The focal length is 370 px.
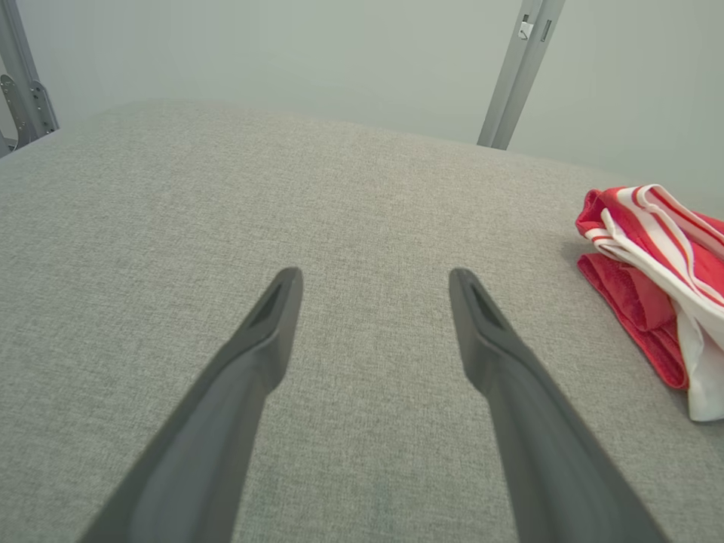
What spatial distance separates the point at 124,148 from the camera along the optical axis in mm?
322

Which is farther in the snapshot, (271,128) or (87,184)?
(271,128)

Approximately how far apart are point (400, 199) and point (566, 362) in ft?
0.558

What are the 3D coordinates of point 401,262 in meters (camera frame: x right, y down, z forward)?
(0.027, -0.006, 0.248)

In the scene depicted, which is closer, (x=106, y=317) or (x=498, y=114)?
(x=106, y=317)

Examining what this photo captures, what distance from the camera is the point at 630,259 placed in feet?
0.700

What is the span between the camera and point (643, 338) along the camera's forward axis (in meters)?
0.221

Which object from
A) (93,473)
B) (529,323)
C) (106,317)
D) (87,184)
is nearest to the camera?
(93,473)

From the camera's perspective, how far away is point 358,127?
42.3 cm

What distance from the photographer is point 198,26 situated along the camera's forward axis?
0.640 m

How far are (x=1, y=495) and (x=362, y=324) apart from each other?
167 millimetres

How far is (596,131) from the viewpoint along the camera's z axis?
2.295 feet

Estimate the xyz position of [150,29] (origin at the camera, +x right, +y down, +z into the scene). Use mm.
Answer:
(-385, -443, 650)

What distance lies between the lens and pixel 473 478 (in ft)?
0.534

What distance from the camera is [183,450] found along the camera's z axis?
0.062 m

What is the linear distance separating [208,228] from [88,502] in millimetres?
162

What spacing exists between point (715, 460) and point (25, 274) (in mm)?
381

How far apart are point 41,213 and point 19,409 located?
14.7 cm

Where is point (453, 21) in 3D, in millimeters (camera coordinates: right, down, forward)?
(157, -426, 609)

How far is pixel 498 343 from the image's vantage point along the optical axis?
8.3 cm

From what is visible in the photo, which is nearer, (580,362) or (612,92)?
(580,362)

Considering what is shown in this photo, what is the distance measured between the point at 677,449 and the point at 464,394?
0.109 meters

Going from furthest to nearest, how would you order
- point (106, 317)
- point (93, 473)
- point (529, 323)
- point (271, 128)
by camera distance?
point (271, 128)
point (529, 323)
point (106, 317)
point (93, 473)
